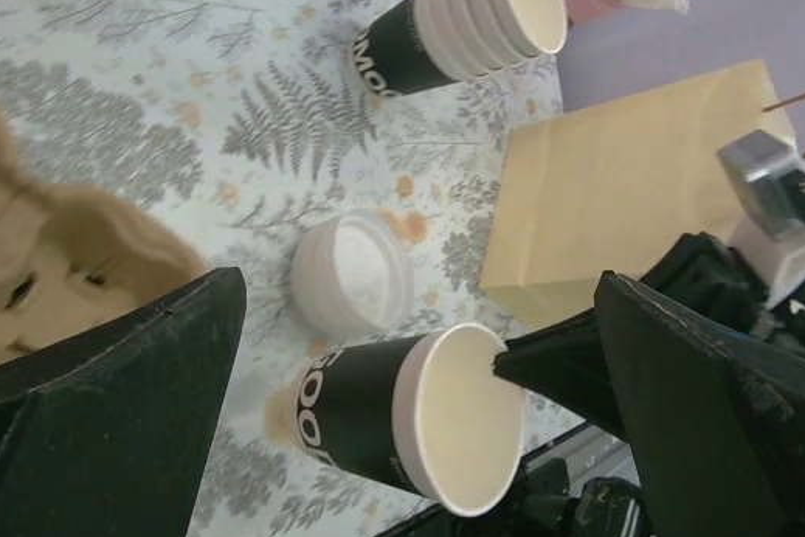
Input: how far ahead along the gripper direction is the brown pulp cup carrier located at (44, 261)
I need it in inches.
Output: 3.6 in
